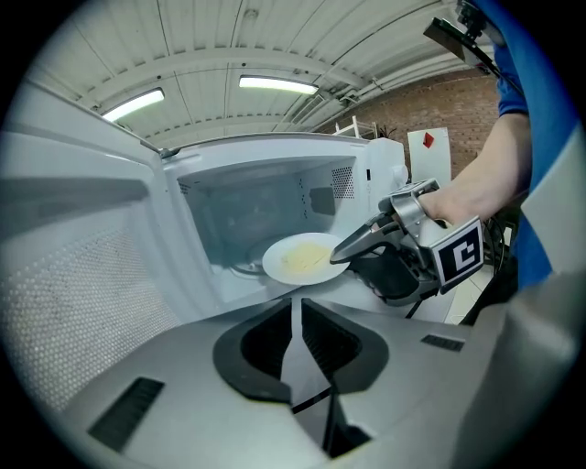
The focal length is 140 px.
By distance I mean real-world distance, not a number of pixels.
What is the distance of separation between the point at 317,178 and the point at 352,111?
3.182 metres

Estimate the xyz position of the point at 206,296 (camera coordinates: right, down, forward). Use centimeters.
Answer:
(-10.4, 7.6, 14.0)

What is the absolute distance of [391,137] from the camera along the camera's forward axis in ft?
5.859

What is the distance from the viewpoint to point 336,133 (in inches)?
84.34

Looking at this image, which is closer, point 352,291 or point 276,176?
point 352,291

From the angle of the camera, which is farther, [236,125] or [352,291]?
[236,125]

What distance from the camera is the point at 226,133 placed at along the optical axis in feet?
9.433

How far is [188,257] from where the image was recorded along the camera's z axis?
12.6 centimetres

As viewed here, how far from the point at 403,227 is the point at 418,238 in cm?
3.2

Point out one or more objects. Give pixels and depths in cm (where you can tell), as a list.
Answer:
- open door (73, 274)
- plate (301, 258): 21.6 cm

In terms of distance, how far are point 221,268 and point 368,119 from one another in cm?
319.6

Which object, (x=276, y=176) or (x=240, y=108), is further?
(x=240, y=108)

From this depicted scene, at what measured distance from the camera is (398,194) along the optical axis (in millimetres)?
150

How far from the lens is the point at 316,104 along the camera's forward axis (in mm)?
2147

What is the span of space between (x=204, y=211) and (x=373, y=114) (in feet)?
10.201

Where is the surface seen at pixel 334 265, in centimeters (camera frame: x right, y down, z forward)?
(5.9, 4.7, 19.2)

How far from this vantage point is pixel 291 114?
2.650 m

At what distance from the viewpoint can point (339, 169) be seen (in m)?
0.269
